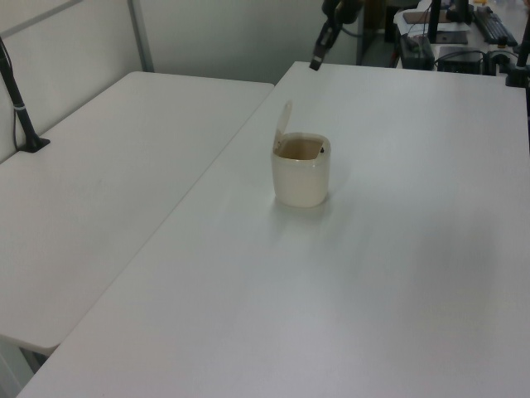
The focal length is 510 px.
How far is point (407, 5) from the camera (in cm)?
84.5
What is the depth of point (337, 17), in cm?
98.1
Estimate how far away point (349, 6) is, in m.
0.962
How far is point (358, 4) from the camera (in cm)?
97.0
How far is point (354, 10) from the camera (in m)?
0.971
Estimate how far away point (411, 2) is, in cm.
83.3
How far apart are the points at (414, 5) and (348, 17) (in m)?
0.166
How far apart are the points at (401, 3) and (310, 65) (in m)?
0.289
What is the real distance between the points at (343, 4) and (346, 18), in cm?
2.8
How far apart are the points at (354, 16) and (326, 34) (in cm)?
6.2
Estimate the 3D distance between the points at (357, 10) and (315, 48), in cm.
10.8
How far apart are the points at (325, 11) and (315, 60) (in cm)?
11.5
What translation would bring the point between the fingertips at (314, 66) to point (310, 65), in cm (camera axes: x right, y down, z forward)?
-0.8, 0.0, -0.6
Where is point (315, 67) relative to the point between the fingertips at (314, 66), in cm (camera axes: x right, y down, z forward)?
0.2, 0.6, -1.4
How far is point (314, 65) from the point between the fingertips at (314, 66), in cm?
1.7
